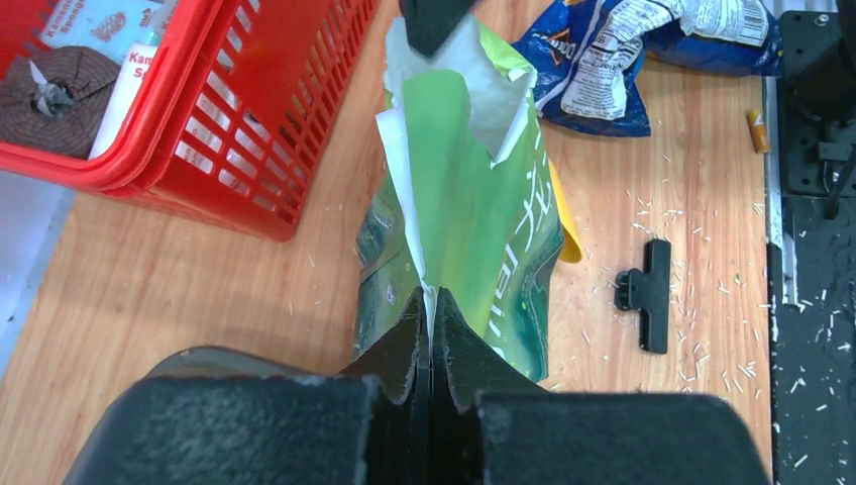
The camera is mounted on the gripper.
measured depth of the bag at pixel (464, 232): 158 mm
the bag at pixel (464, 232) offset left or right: right 12 mm
